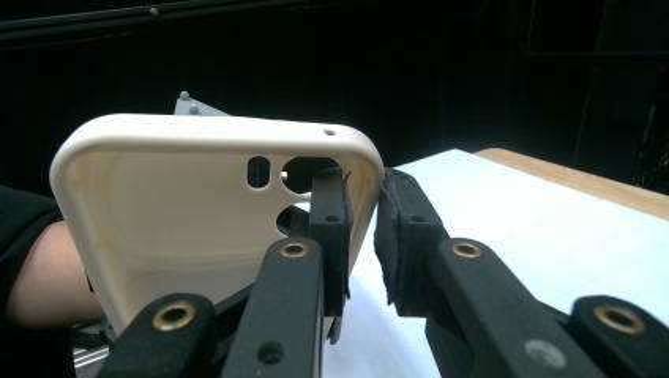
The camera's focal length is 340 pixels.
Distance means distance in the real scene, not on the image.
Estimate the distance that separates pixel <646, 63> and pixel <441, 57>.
Estimated: 67 centimeters.
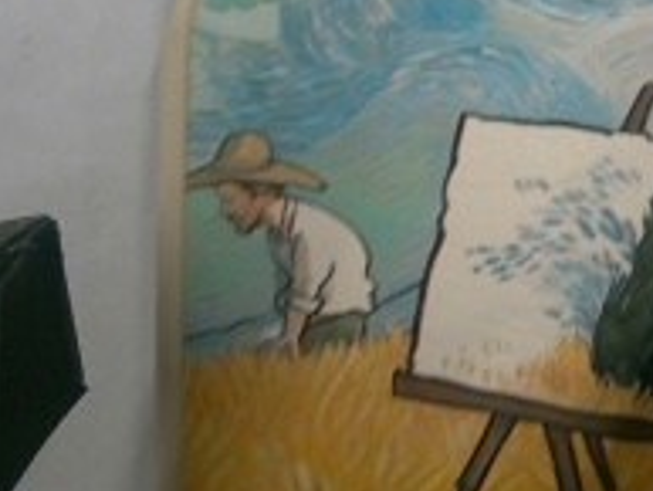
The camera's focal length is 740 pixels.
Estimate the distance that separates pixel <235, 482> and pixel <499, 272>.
Estimated: 5 centimeters.
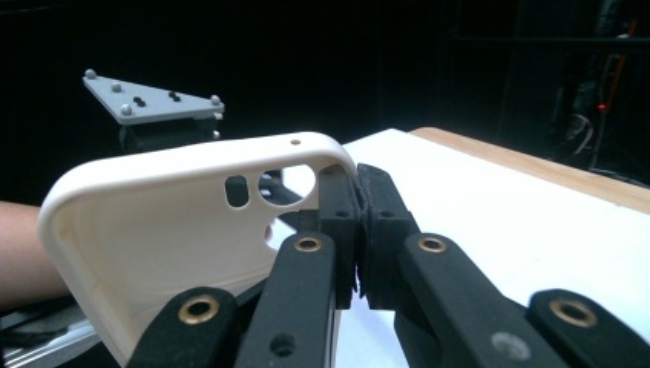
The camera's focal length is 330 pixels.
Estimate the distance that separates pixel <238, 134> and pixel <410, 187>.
Estimated: 88 centimeters.
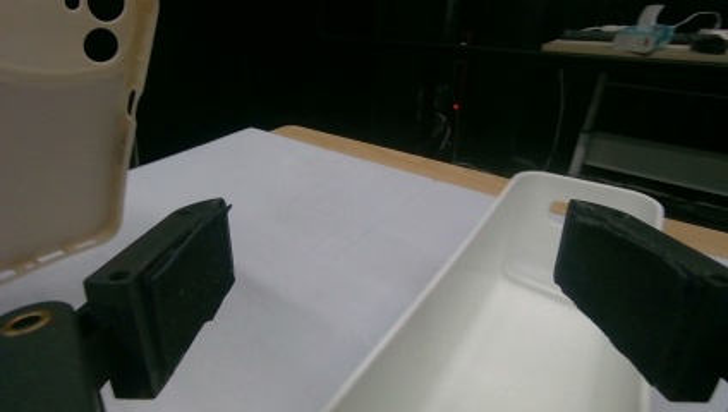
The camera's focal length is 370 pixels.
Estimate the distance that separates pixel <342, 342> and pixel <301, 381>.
Estimated: 4 centimeters.
